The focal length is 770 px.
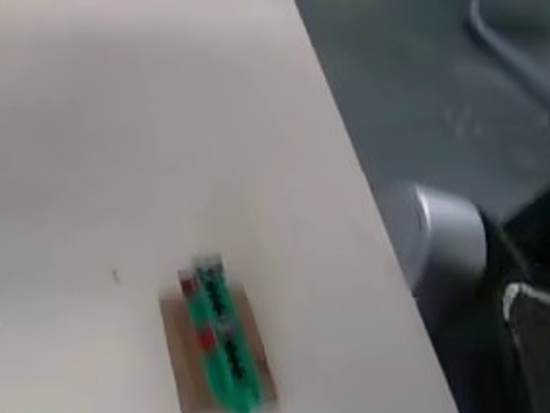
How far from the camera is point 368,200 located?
0.27 metres

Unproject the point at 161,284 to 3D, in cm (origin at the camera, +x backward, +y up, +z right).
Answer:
(-23.4, -2.4, -3.5)

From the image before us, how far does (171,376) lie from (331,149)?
10.9 cm

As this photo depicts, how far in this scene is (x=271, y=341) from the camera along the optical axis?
22.9 cm

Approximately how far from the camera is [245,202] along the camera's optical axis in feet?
0.86

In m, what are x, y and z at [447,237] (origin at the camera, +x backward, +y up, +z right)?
(-0.437, -0.018, 0.094)

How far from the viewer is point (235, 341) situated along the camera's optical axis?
21.3 cm

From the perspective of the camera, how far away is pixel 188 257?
243mm

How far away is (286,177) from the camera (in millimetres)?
272

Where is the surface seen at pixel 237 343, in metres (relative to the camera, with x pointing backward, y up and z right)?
(-0.213, -0.038, -0.011)

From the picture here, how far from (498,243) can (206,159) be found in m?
0.23

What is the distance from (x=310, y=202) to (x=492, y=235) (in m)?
0.21

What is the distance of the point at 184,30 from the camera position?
0.31m

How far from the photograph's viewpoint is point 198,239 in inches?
9.75

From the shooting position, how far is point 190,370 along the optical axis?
0.707 feet
